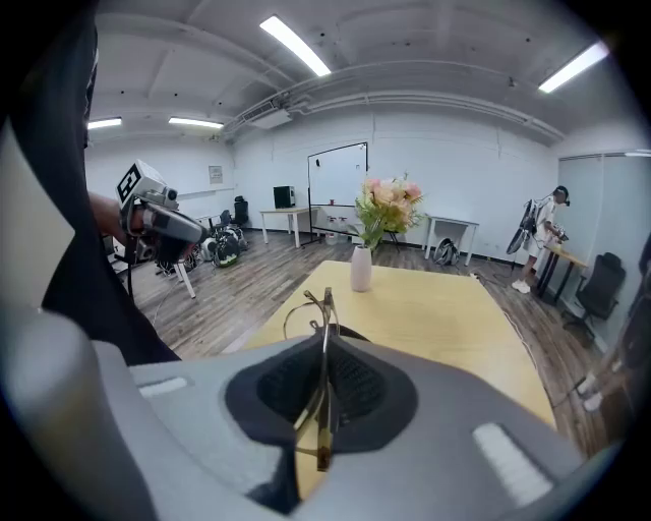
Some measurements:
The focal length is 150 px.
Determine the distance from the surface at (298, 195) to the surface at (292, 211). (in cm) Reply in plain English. Around 113 cm.
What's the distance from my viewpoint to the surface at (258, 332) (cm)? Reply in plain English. I'd say 31 cm.
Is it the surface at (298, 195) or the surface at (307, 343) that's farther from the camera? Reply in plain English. The farther one is the surface at (298, 195).
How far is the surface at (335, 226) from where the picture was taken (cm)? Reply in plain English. It's about 337 cm away.
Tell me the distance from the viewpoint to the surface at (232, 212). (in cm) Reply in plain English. That's 476 cm.
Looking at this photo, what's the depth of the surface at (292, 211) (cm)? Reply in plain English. I'd say 289 cm.
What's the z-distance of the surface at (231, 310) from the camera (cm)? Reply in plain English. The surface at (231, 310) sits about 141 cm away.
